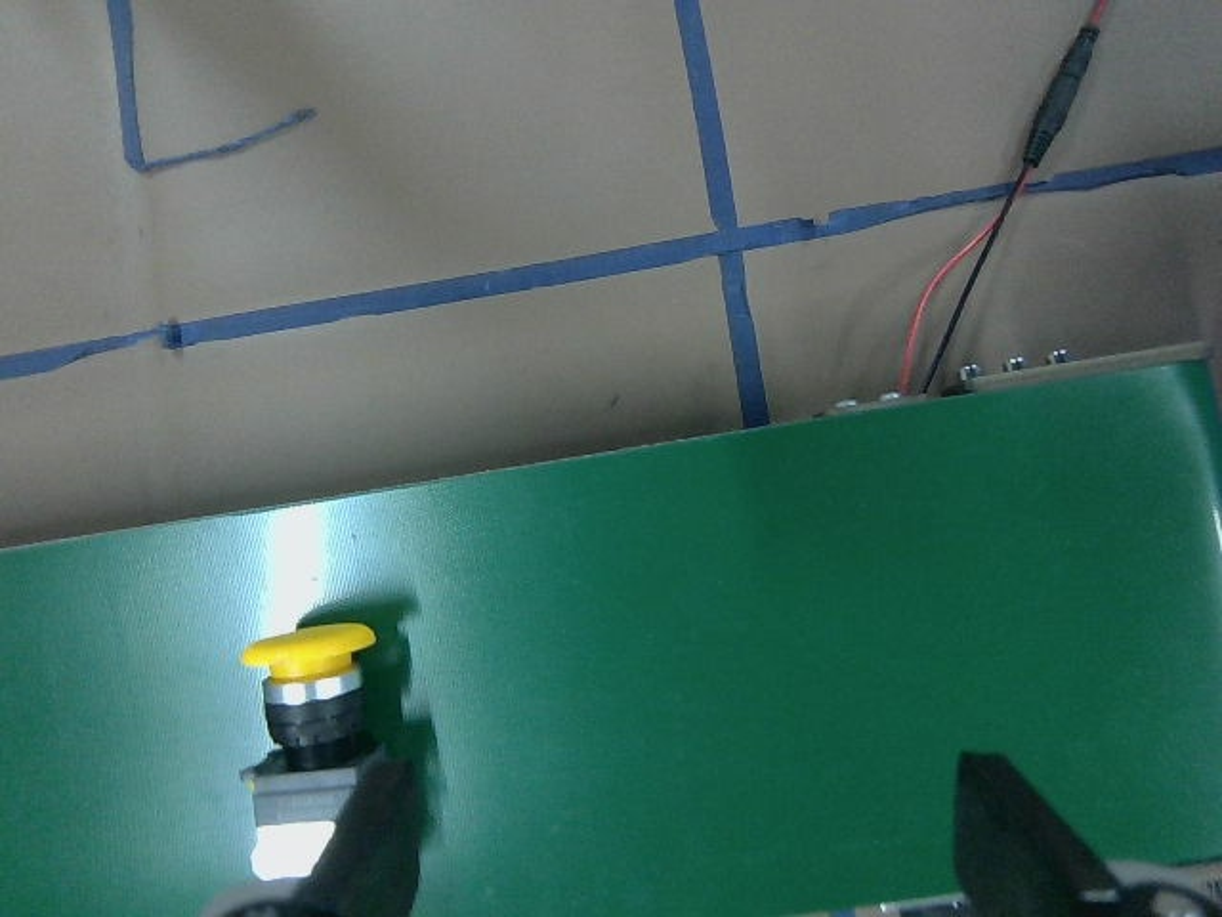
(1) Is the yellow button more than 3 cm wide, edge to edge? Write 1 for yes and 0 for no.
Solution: 0
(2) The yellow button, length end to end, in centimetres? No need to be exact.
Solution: 4 cm
